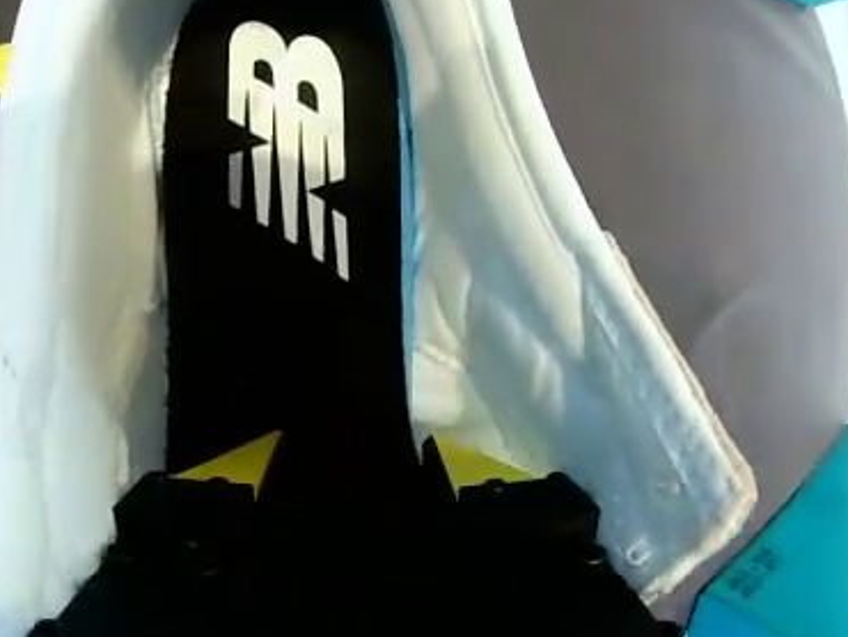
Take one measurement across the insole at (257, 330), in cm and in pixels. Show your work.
Physical span ≈ 5.5 cm
Edges: (170, 335), (402, 323)
Span in the image = sqrt((402 - 170)^2 + (335 - 323)^2) = 232 px
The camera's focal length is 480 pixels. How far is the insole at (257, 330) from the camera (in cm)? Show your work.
Depth = focal length * physical span / span in the image = 480 * 5.5 / 232 = 11.4 cm
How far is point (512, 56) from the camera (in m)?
0.07
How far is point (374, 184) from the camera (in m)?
0.11
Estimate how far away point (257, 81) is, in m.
0.10
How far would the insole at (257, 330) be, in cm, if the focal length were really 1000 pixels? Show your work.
Depth = focal length * physical span / span in the image = 1000 * 5.5 / 232 = 23.7 cm
